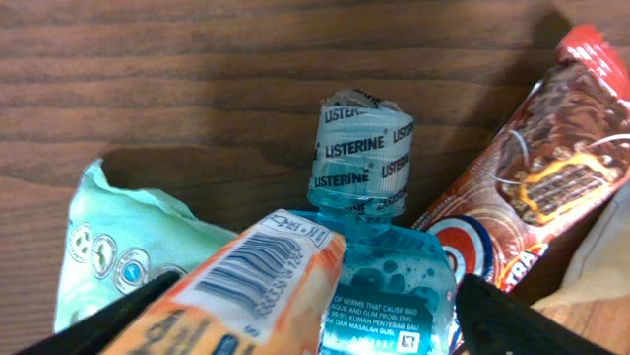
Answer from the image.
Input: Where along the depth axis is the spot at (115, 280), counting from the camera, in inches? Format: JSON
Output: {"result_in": 4.0}
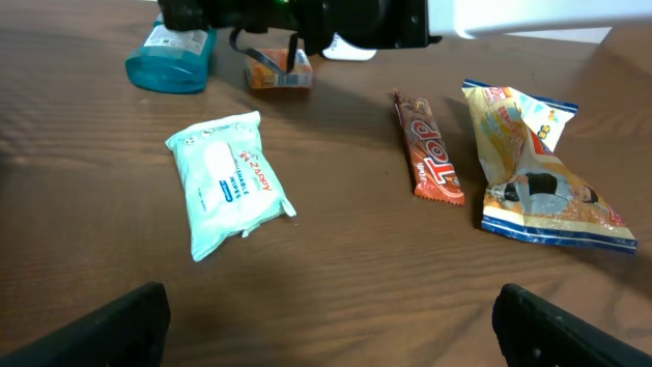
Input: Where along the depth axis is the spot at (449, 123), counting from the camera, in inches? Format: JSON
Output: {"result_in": 17.3}
